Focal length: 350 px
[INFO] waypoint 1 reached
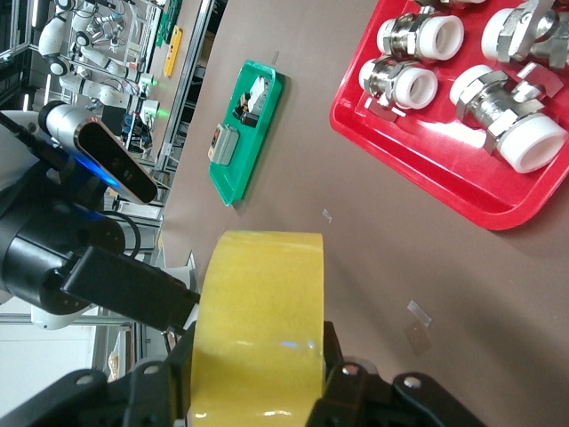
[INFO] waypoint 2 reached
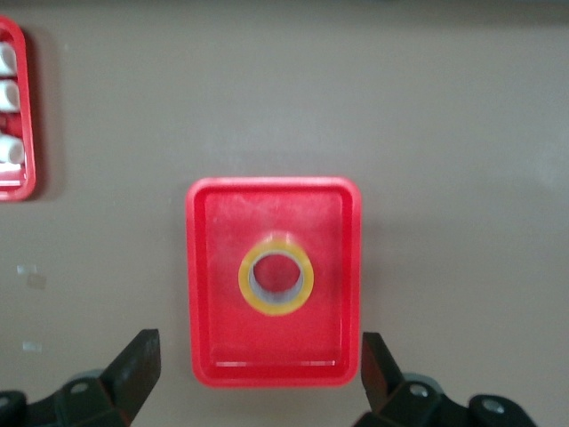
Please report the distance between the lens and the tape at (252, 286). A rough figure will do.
about 52 cm
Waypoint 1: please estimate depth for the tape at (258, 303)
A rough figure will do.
about 14 cm
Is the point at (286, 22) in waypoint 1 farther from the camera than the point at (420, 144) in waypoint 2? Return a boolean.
true
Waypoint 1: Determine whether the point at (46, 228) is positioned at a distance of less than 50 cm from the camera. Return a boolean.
true
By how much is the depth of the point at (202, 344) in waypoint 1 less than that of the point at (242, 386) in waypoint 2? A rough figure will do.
41 cm
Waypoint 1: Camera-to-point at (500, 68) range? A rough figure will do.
about 32 cm
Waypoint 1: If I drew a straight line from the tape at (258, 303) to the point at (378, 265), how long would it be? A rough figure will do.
about 30 cm
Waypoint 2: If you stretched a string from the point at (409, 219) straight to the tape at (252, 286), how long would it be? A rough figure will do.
about 27 cm
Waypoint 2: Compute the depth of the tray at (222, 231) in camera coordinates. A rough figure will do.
about 55 cm
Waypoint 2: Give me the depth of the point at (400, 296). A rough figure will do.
about 56 cm
